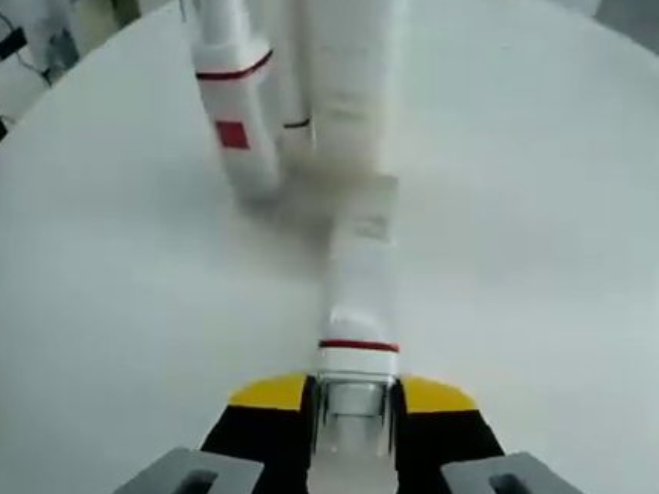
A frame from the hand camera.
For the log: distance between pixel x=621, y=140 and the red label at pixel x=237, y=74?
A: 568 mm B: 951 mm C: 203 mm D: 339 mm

D

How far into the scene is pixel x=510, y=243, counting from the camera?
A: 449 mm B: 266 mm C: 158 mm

C

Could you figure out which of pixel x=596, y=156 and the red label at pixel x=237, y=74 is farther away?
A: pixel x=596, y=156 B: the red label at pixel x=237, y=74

A

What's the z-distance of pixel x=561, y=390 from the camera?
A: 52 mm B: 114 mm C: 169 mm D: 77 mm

B

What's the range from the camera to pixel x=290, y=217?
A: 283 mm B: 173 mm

B

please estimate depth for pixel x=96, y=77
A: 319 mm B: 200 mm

A

